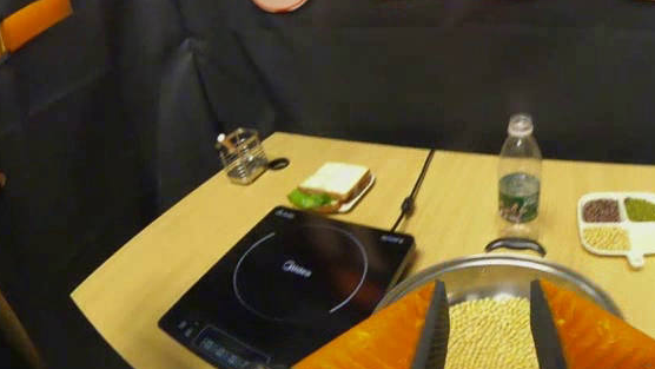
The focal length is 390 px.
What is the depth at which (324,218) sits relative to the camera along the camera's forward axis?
61.4 centimetres

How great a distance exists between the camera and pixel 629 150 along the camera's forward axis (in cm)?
60.3

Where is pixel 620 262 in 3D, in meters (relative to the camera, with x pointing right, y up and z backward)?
(0.391, -0.148, -0.406)

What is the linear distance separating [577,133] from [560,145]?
0.173 feet

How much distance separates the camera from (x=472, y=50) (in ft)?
2.244

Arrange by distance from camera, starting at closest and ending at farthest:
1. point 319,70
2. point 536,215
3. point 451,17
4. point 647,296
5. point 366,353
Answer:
1. point 366,353
2. point 647,296
3. point 536,215
4. point 451,17
5. point 319,70

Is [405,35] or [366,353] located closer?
[366,353]

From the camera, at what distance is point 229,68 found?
1.143 metres

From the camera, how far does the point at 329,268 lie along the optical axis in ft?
1.696

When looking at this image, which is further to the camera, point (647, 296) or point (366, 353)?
point (647, 296)

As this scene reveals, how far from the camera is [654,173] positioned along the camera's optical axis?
0.540m

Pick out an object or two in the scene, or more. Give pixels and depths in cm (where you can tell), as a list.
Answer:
- water bottle [520, 171]
- steel pot [500, 268]: 39.9 cm
- sandwich plate [335, 183]: 72.3 cm
- small glass jar [240, 153]
- black induction cooktop [288, 283]: 50.9 cm

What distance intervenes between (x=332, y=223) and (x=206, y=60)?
0.891 metres

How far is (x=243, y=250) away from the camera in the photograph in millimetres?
590

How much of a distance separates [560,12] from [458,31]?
217 millimetres

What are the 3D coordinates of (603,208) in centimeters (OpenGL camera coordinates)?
(44.8, -6.3, -50.4)

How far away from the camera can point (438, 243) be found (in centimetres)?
57.2

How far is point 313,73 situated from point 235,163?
34.8 centimetres
